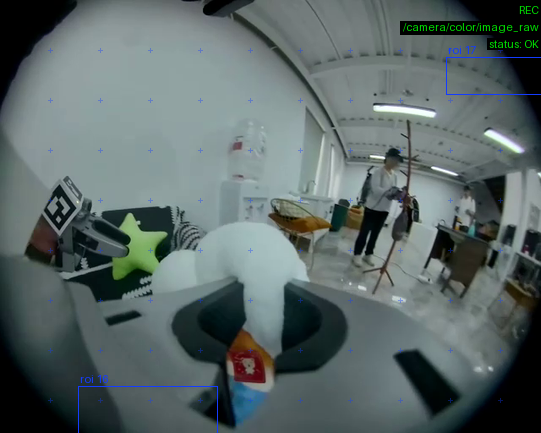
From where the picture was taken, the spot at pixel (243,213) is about 88.7 centimetres away.
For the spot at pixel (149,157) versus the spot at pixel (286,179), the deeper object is the spot at pixel (286,179).
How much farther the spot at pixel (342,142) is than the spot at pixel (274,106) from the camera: 250.3 centimetres.
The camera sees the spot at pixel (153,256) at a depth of 49.0 centimetres.
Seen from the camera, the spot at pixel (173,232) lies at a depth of 69.5 centimetres.
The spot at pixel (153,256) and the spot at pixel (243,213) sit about 58.9 centimetres from each other.
